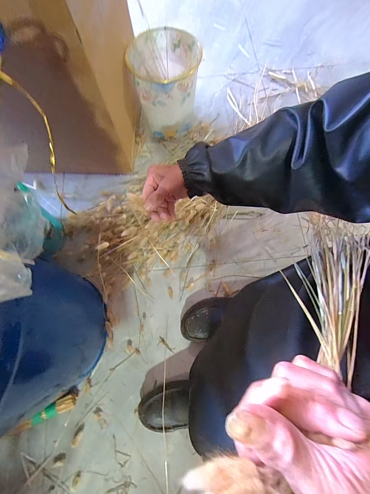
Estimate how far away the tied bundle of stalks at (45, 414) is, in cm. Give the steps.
Opposite edges: (11, 433), (78, 390)
Actual size ≈ 20.4 cm
Size in the image = √((78 - 11)² + (433 - 390)²) = 80 px
Focal length ≈ 220 px
Distance from the camera = focal length · actual size / size in the image = 220 · 20.4 / 80 = 56.1 cm
